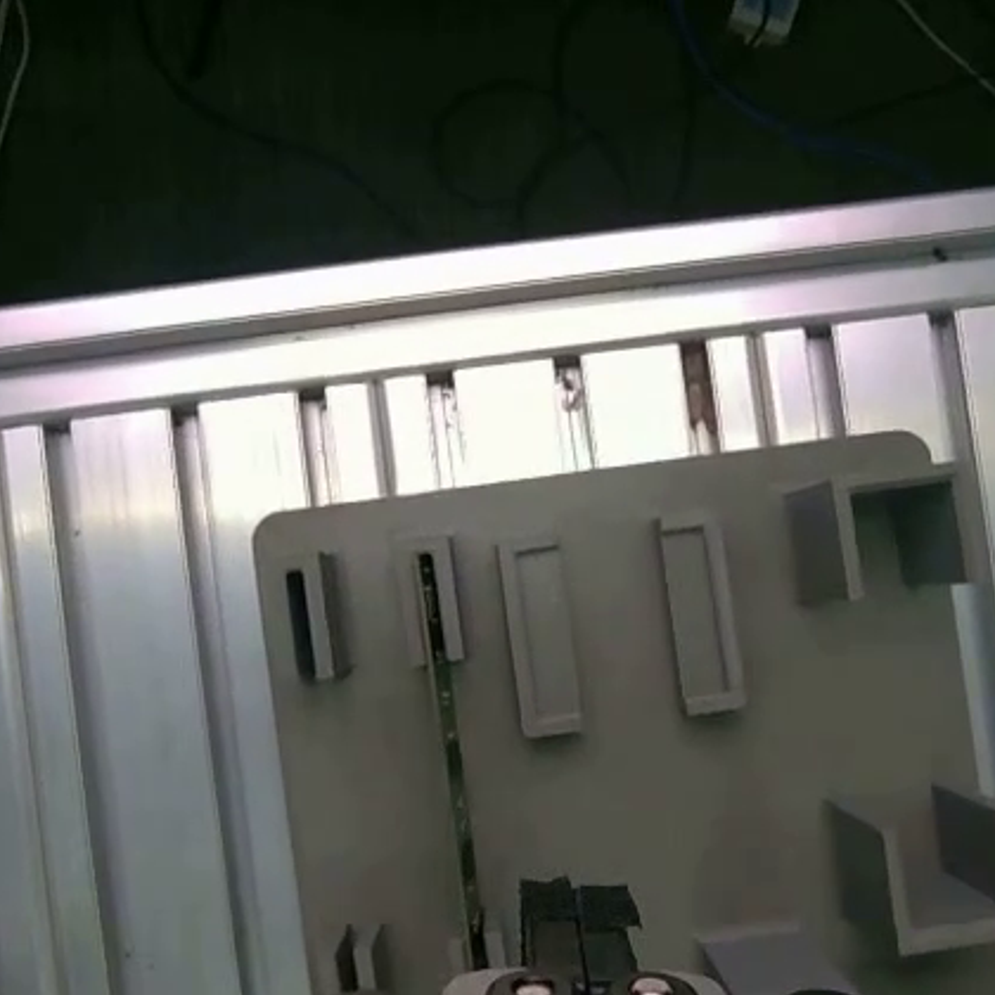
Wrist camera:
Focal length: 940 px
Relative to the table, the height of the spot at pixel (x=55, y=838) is 0.0 inches.
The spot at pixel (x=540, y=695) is 0.7 inches above the table.
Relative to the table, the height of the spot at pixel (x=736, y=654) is 0.7 inches.
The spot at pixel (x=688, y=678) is 0.7 inches above the table.
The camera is 11.4 inches above the table.
